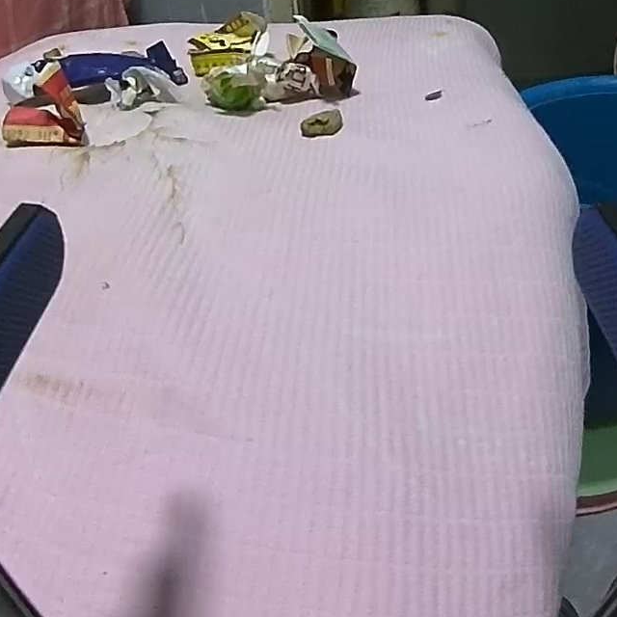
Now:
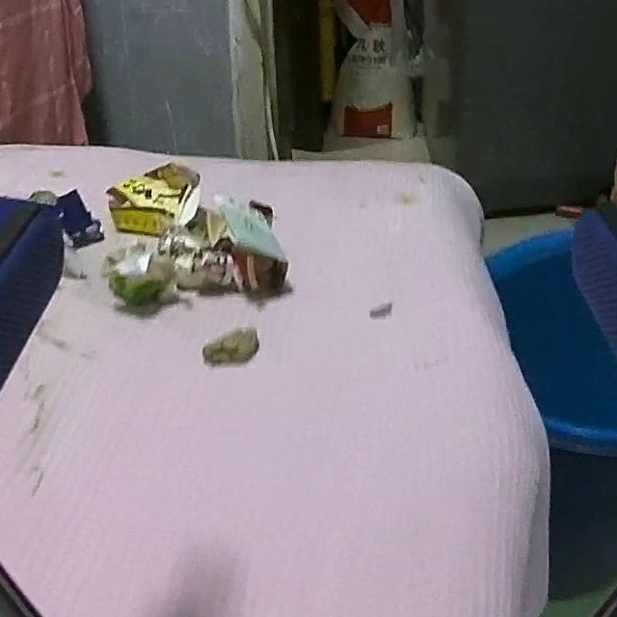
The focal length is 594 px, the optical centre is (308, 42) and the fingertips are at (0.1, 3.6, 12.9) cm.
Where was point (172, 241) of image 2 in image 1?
[257, 62]
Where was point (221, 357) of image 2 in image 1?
[316, 129]
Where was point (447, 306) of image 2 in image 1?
[486, 94]
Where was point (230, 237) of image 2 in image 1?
[310, 48]
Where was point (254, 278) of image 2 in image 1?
[332, 78]
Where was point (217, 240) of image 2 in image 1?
[296, 55]
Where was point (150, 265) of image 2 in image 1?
[247, 72]
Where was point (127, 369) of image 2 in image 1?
[241, 149]
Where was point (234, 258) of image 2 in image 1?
[312, 67]
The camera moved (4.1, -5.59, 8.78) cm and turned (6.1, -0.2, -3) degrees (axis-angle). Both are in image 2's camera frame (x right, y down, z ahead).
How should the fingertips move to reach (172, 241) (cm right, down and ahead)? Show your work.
Match in image 1: (257, 62)
Lens distortion: too large to triangulate
Estimated depth: about 31.4 cm
Right of the camera: about -7.7 cm
Down from the camera: about 11.2 cm
From the fingertips = (right, down, depth) - fingertips = (-7.7, 11.2, 31.4) - (0.1, 3.6, 12.9) = (-7.8, 7.6, 18.5) cm
If I closed now, would that point be between the fingertips? no
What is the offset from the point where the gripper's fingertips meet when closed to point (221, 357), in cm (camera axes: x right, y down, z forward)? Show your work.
Match in image 1: (316, 129)
Lens distortion: too large to triangulate
Estimated depth: about 23.8 cm
Right of the camera: about -3.9 cm
Down from the camera: about 14.2 cm
From the fingertips = (right, down, depth) - fingertips = (-3.9, 14.2, 23.8) - (0.1, 3.6, 12.9) = (-4.0, 10.6, 10.9) cm
If I closed now, would that point be between the fingertips? no
